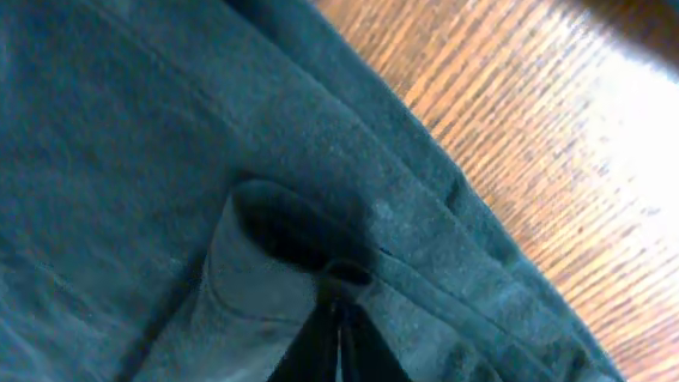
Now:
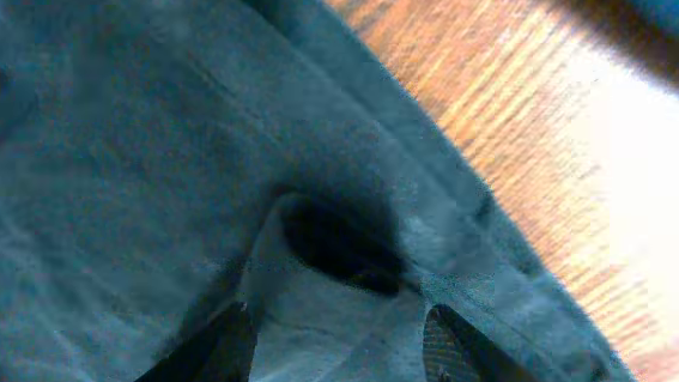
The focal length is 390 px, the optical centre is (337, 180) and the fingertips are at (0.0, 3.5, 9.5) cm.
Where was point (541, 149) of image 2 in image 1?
[515, 125]
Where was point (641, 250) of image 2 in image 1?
[620, 232]
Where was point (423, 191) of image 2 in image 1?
[390, 174]
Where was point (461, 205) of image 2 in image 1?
[431, 188]
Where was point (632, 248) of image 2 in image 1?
[614, 229]
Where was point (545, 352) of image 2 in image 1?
[523, 343]
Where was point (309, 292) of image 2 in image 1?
[274, 283]
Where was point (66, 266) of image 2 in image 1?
[23, 266]
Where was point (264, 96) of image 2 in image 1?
[217, 76]
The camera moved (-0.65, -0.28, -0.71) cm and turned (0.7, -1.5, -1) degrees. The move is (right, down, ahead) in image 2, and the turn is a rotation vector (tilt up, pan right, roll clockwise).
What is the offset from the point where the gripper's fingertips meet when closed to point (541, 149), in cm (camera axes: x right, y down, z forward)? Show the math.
In image 1: (515, 125)
Lens distortion: small
Corrected for the turn = (515, 125) rotated by (-0.7, 1.5, 1) degrees = (528, 132)
Disparity in y = 132 − 149 = -17 px
Pixels from centre = 132 − 180 = -48 px
Depth = (focal length × move down − pixels from centre × move ahead) ÷ disparity = (390 × (-0.28) − (-48) × (-0.71)) ÷ (-17) = (-109.2 − 34.08) ÷ (-17) = -143.28 ÷ (-17) = 8.4 cm
Right of the camera = (x − centre x) × depth ÷ focal length = (541 − 337) × 8.4 ÷ 390 = 4.4 cm
Down from the camera = (y − centre y) × depth ÷ focal length = (149 − 180) × 8.4 ÷ 390 = -0.7 cm
From the fingertips = (right, down, depth) − fingertips = (4.4, -0.7, 8.4) − (0.0, 3.5, 9.5) = (4.4, -4.2, -1.1) cm
Between the fingers? no
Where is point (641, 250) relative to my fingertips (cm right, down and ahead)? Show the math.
In image 1: (620, 232)
Lens distortion: small
Corrected for the turn = (620, 232) rotated by (-0.7, 1.5, 1) degrees = (635, 243)
Disparity in y = 243 − 250 = -7 px, too small to triangulate
Depth by eye ≈ 8.9 cm
Right of the camera = (x − centre x) × depth ÷ focal length = (641 − 337) × 8.9 ÷ 390 = 6.9 cm
Down from the camera = (y − centre y) × depth ÷ focal length = (250 − 180) × 8.9 ÷ 390 = 1.6 cm
From the fingertips = (right, down, depth) − fingertips = (6.9, 1.6, 8.9) − (0.0, 3.5, 9.5) = (6.9, -1.9, -0.6) cm
Between the fingers? no
